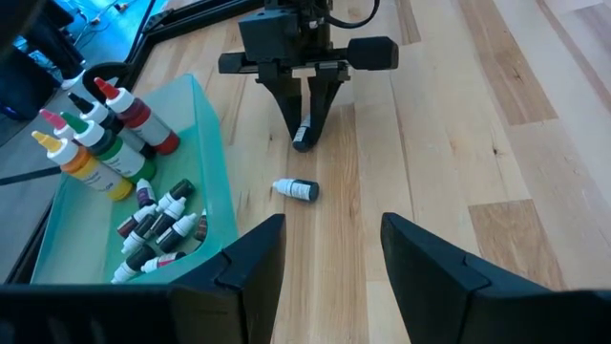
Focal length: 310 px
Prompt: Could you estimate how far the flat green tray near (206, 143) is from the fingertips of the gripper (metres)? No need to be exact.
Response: 0.25

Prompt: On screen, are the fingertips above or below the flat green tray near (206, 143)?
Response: below

